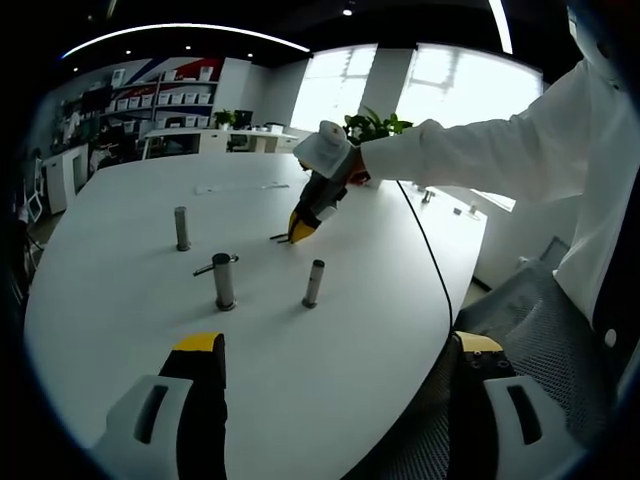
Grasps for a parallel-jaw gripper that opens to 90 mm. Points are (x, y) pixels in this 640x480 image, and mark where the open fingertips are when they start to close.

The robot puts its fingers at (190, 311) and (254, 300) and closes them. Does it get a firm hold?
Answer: No

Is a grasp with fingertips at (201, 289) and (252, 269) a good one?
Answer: No

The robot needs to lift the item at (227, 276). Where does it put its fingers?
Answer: [[188, 288], [247, 280]]

